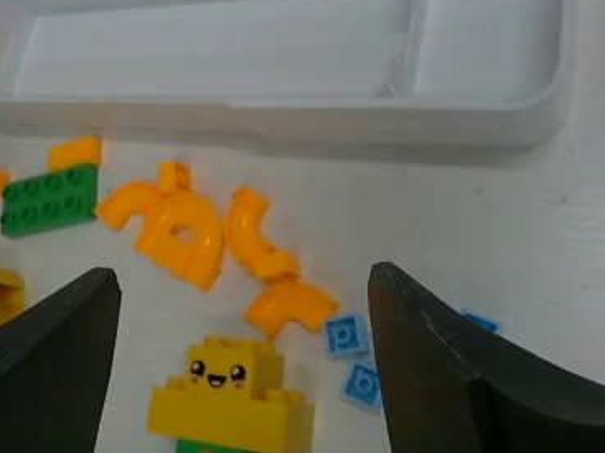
Input: how wide the green brick at pixel (58, 198) is? Measure in inches.
Output: roughly 1.2 in
